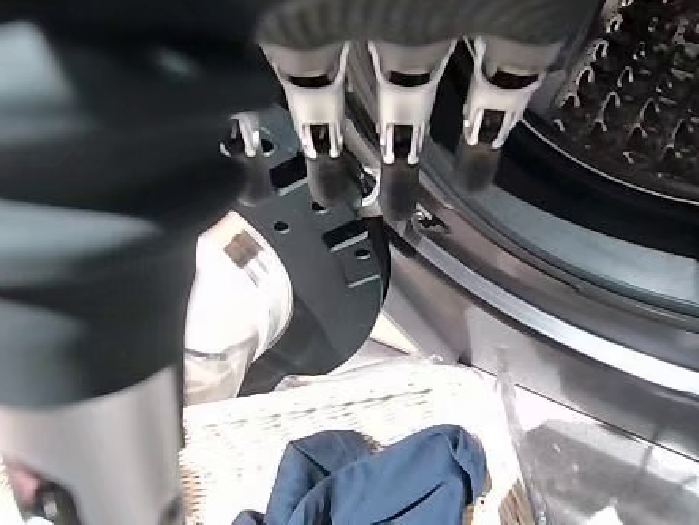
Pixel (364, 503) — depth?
Around 27.3 cm.

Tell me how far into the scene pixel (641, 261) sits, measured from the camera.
33.7 cm, roughly.

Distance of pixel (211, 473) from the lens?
That's 33.9 cm.

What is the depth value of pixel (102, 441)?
It's about 7.0 cm away.

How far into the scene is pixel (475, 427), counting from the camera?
29.5 cm or so.

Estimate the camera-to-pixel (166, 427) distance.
About 7.6 cm.

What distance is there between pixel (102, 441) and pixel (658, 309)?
I'd say 35.5 cm.

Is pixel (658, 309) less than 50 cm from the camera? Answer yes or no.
yes

